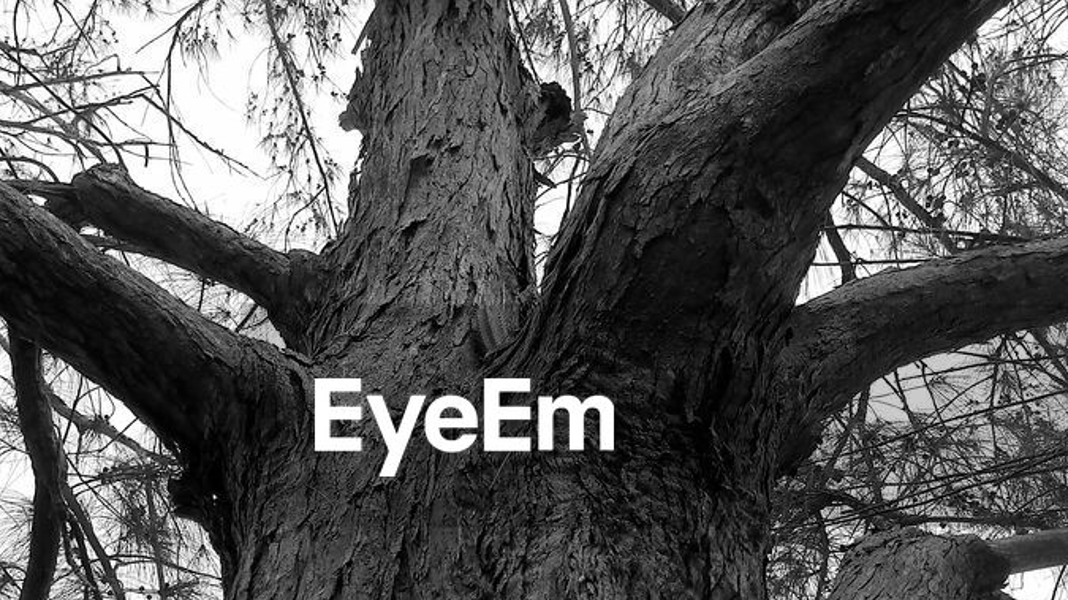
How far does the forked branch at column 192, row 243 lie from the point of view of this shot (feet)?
approximately 12.6 ft
